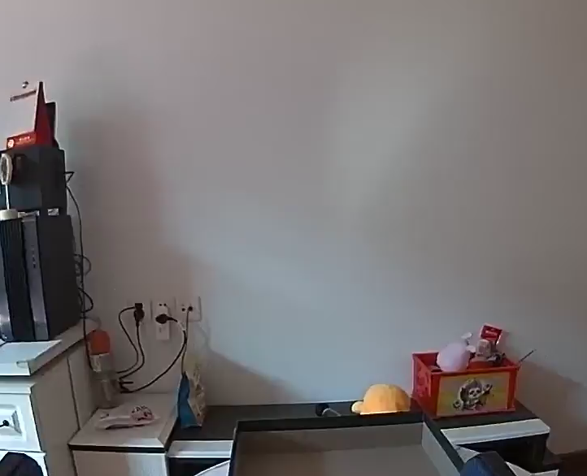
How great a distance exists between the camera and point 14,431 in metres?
1.095

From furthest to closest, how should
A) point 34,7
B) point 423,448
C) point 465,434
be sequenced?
point 34,7
point 465,434
point 423,448

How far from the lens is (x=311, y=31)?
166.2 cm

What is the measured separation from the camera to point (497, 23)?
1694 mm

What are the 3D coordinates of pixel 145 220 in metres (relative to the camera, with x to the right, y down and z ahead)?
(-0.494, -0.066, 1.642)

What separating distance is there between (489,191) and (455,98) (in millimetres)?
348

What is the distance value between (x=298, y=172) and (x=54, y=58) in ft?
3.259

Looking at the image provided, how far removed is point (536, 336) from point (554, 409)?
331mm

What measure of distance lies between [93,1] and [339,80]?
0.952 meters

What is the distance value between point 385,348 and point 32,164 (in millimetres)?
1303

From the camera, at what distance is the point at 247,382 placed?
1670 mm

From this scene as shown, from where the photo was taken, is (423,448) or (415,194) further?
(415,194)

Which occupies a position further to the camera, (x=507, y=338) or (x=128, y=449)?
(x=507, y=338)

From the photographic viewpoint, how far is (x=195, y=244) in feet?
5.416

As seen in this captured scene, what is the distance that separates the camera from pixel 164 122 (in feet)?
5.384

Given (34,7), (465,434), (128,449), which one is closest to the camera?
(128,449)

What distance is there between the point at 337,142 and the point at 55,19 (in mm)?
1147

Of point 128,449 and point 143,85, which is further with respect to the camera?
point 143,85

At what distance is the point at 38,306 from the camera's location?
130.3cm

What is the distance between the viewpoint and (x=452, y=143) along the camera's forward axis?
1.691 meters

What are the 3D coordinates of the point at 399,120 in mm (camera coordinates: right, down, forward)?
(368, -411, 1681)

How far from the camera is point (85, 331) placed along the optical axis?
1.535 m

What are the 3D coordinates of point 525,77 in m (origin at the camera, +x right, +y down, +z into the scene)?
(0.885, -0.634, 1.703)
